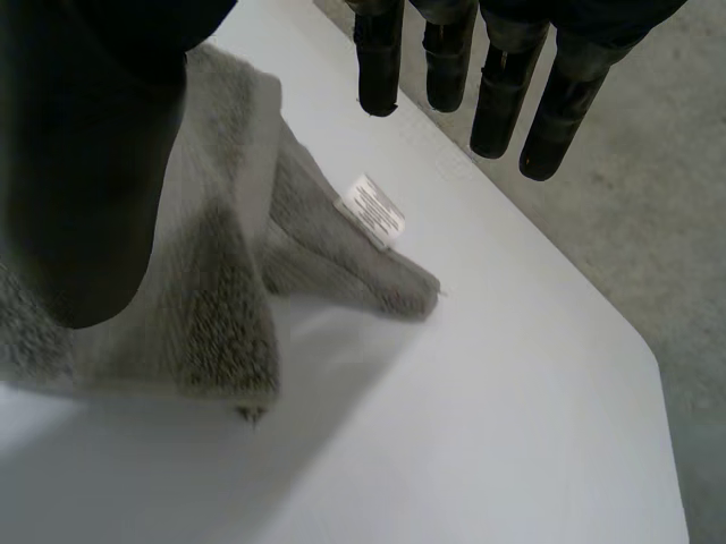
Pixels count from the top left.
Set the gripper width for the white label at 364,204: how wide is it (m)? 0.028 m
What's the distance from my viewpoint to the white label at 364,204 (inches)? 12.0 in
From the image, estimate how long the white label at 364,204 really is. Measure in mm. 46 mm
